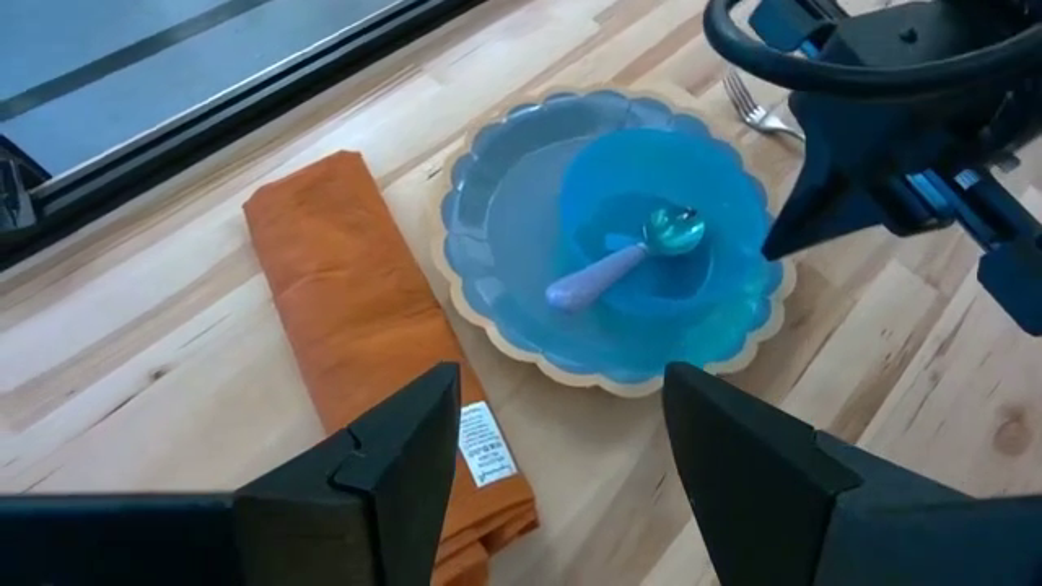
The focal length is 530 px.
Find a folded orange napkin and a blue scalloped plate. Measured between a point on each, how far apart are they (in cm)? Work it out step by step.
Folded orange napkin: at (344, 310), depth ≈ 28.0 cm
Blue scalloped plate: at (490, 196), depth ≈ 34.8 cm
Offset in the image plane ≈ 10.4 cm
Depth offset = 34.8 - 28.0 = 6.8 cm
Total distance = √(offset in the image plane² + depth offset²) = √(10.4² + 6.8²) = 12.4 cm
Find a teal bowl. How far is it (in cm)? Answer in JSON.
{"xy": [622, 173], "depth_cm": 35.4}
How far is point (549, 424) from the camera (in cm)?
28.8
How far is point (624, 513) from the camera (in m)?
0.271
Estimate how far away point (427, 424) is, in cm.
7.8
